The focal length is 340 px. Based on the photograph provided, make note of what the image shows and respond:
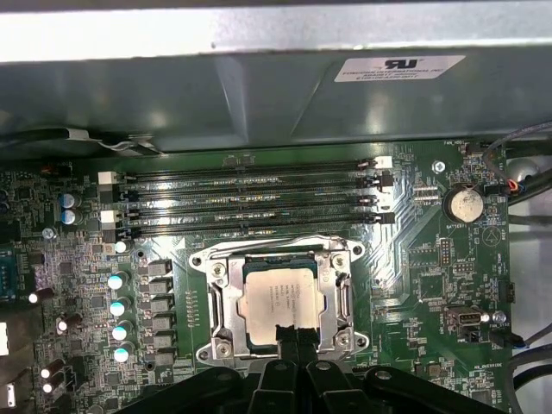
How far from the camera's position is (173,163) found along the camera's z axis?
0.198 metres

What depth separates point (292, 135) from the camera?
174 millimetres

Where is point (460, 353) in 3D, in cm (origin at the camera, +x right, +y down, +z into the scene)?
(11.6, 8.9, 21.2)

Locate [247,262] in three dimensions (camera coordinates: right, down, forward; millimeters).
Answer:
(-16, 30, 198)

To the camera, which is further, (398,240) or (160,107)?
(398,240)

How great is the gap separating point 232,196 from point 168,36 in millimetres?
152

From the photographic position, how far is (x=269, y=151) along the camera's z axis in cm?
20.0

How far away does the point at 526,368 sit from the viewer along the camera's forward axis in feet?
0.739

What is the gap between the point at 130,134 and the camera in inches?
6.61

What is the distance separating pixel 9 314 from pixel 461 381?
0.265 m

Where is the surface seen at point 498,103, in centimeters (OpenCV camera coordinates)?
(8.8, -4.2, 13.2)

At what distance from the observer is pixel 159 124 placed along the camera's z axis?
15.0cm

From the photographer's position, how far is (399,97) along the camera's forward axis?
118mm

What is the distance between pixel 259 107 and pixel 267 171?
0.262 feet

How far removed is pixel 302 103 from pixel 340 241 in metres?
0.104

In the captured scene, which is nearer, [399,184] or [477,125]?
[477,125]

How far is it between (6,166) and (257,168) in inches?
5.57

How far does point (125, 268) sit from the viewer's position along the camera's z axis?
199 millimetres

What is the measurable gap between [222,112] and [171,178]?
0.079m

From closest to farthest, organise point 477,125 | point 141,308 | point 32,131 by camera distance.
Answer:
point 32,131 < point 477,125 < point 141,308

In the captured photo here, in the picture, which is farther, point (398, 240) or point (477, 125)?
point (398, 240)

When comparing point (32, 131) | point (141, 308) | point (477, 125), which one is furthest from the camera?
point (141, 308)

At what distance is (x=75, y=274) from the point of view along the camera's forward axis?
0.197m
